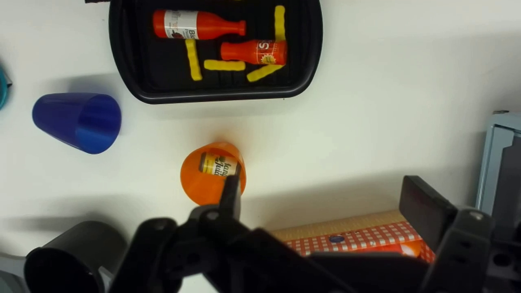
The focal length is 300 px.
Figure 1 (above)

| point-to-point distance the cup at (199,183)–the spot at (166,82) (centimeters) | 14 |
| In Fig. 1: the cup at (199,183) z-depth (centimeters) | 37 |
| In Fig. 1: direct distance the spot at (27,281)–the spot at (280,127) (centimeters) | 41 |
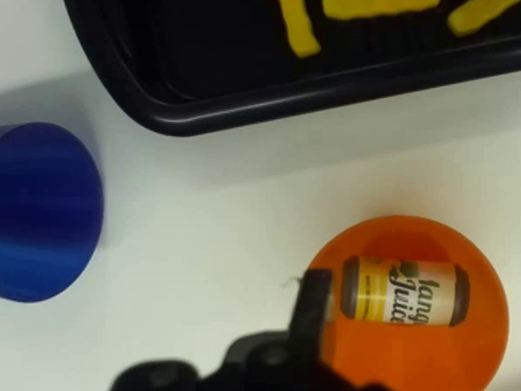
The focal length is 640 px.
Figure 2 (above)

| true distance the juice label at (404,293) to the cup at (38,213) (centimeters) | 19 |
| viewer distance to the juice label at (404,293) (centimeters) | 24 |
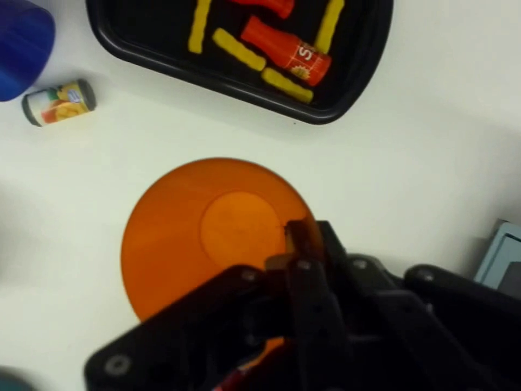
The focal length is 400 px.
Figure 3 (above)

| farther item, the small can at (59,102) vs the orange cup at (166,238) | small can |
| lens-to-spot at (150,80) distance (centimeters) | 35 |
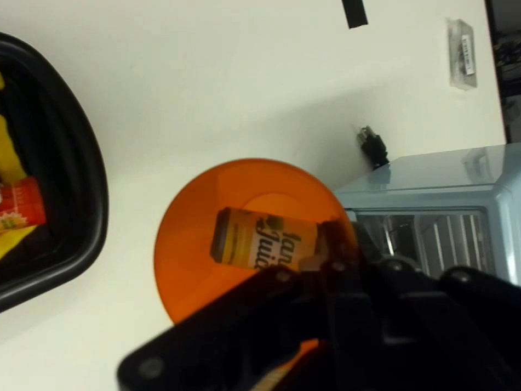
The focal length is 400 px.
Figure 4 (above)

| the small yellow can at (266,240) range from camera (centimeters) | 17 |
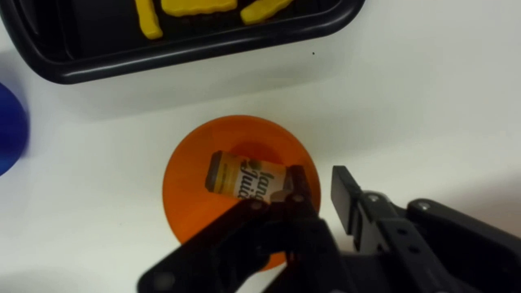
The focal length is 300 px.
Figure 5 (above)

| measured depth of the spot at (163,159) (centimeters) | 23 |
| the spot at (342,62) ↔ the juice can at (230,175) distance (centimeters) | 12 |
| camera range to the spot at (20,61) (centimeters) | 23 |
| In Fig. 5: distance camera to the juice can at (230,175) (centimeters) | 16 |
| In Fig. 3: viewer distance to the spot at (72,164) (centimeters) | 35 |
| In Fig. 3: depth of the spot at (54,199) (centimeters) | 36 |
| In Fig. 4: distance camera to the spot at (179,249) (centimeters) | 17 |
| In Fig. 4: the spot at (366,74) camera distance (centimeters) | 54 |
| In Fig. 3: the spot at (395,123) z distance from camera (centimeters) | 42 |
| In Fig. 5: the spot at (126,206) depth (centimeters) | 23 |
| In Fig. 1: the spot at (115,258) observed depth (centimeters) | 42 |
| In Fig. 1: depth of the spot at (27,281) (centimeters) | 41 |
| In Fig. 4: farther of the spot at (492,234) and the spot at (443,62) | spot at (443,62) |
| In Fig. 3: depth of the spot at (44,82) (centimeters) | 33 |
